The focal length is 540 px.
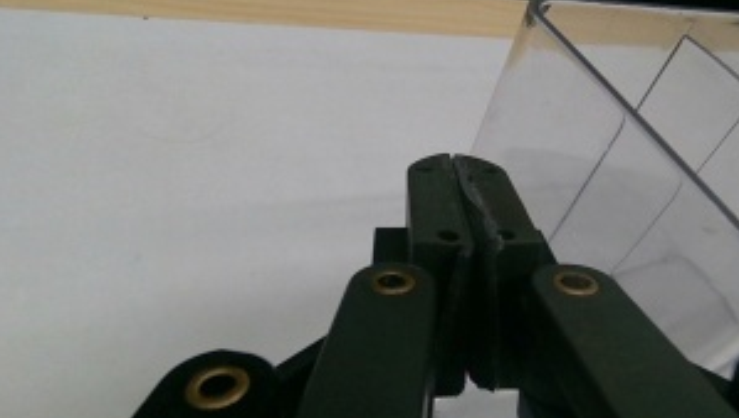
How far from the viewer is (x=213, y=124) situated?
0.209 meters

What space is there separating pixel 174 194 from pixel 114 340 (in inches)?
2.11

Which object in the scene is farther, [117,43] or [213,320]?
[117,43]

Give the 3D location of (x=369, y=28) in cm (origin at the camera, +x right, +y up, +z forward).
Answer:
(0.1, 10.9, 32.1)

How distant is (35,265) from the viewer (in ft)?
0.514

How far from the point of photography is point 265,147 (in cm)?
20.6

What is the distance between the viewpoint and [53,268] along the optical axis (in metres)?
0.157

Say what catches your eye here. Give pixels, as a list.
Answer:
- clear box [680,162]

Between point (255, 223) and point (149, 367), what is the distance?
55mm

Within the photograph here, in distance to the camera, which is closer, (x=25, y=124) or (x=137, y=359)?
(x=137, y=359)

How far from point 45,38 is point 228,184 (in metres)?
0.110

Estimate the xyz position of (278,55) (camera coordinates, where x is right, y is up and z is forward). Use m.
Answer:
(-0.041, 0.070, 0.248)

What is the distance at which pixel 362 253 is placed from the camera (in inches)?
7.02

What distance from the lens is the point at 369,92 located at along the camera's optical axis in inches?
9.52

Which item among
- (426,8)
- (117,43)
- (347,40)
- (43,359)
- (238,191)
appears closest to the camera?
(43,359)

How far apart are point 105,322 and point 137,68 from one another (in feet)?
0.388

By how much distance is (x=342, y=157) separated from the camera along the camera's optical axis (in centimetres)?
20.9

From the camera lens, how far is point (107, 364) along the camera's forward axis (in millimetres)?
141
